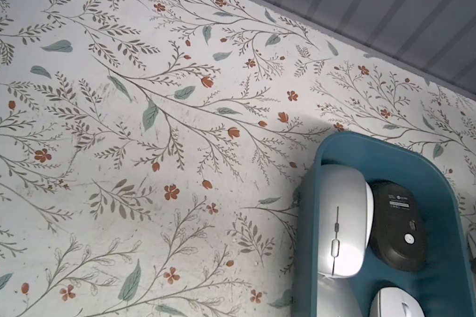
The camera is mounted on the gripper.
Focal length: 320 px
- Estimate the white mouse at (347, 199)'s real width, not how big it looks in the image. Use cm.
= 5.2
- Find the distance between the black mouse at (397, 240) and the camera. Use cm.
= 33.5
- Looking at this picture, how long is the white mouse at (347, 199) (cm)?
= 10.4
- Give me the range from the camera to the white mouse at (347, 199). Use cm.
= 30.9
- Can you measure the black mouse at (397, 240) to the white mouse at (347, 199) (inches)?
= 3.1
